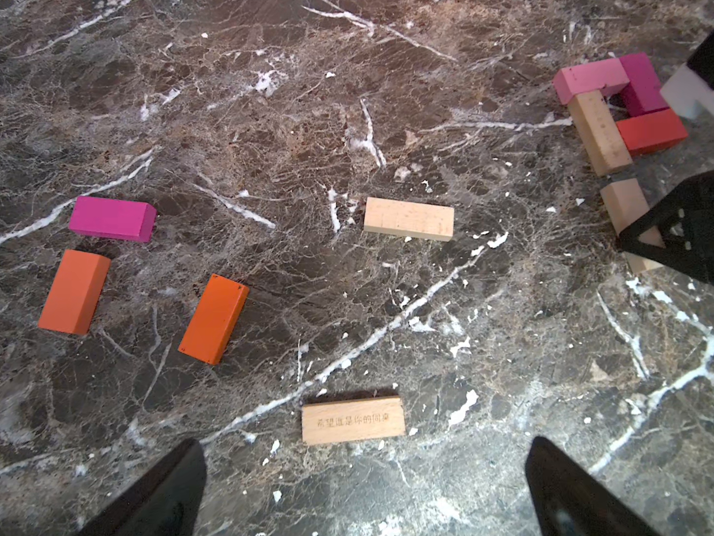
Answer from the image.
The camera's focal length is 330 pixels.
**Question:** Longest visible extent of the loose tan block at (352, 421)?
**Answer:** 7.4 cm.

